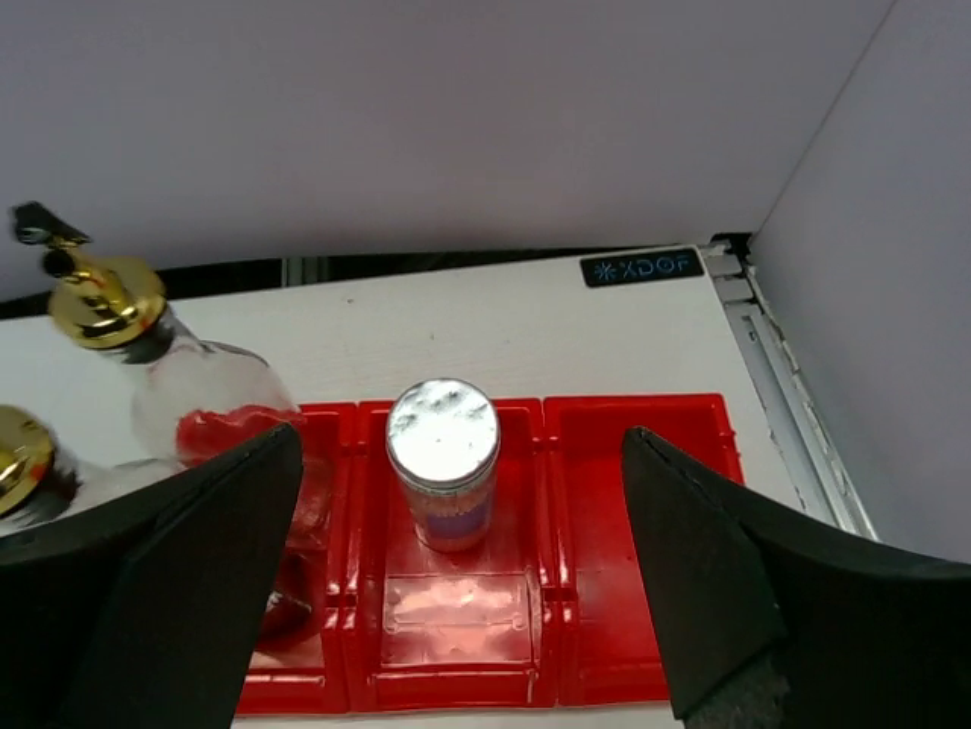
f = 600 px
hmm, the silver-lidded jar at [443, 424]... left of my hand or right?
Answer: I'd say left.
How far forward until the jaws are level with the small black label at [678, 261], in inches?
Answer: About 13.4 in along the axis.
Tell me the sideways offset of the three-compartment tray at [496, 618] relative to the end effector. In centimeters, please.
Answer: 1.3 cm to the right, approximately.
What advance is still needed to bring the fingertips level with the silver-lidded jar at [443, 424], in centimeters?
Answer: Around 8.8 cm forward.
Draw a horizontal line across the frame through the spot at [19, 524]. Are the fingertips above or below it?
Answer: In the frame, the fingertips are above the spot at [19, 524].
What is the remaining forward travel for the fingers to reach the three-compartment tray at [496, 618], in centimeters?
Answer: 4.0 cm along the approach axis.
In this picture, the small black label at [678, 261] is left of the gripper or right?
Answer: Hmm, right.
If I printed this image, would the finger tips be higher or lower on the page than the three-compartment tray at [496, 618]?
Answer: The finger tips are higher in the image.
